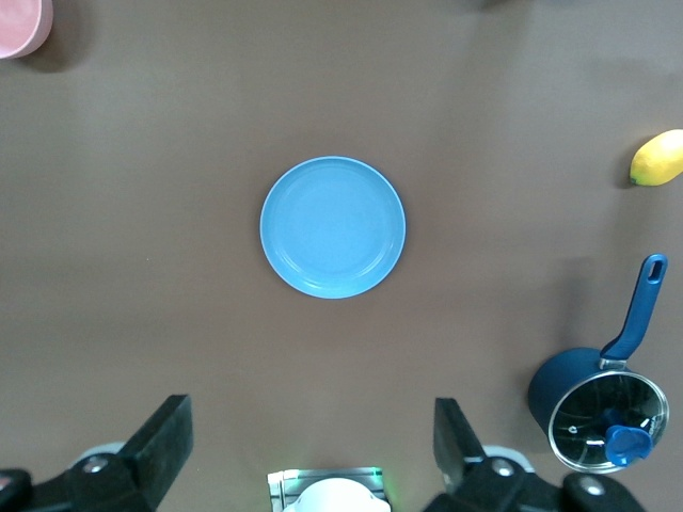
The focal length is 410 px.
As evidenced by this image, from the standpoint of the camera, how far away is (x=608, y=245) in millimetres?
607

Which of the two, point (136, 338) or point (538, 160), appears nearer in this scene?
point (538, 160)

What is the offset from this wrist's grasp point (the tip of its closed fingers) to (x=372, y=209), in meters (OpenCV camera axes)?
(0.051, -0.127, 0.417)

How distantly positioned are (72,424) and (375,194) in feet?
2.01

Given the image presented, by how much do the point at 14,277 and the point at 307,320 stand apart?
1.423 feet

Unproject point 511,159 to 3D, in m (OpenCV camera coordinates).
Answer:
(0.232, -0.136, 0.571)

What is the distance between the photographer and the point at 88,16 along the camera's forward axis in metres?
0.51

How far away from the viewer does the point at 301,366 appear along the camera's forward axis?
64.8 centimetres

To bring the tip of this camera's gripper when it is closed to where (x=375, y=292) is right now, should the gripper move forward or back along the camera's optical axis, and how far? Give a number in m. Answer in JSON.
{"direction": "forward", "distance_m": 0.455}

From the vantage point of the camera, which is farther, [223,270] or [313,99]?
[223,270]

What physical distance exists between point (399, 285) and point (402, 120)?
235 millimetres

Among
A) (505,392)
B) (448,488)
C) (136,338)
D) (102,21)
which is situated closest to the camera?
(448,488)

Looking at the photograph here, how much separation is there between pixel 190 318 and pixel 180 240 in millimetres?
121

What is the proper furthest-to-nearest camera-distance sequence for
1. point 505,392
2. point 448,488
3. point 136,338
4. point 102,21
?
point 505,392, point 136,338, point 102,21, point 448,488

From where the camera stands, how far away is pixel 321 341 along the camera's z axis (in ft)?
2.09

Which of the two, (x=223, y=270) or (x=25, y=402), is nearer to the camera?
(x=223, y=270)

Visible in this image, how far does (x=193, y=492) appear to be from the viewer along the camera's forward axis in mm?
710

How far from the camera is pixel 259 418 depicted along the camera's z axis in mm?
672

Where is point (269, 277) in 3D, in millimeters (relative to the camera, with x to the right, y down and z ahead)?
(-110, 30, 609)

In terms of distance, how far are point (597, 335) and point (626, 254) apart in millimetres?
135

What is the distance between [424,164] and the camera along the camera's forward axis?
22.44 inches

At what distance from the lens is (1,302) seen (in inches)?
23.94

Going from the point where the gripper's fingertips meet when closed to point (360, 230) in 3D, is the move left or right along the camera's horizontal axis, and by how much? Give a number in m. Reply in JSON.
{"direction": "right", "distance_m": 0.033}

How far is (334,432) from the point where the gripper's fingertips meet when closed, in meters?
0.57

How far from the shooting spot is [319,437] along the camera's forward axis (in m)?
0.69

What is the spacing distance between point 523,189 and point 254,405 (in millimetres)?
528

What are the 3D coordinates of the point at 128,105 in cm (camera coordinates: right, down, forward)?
(-28.4, -20.1, 54.0)
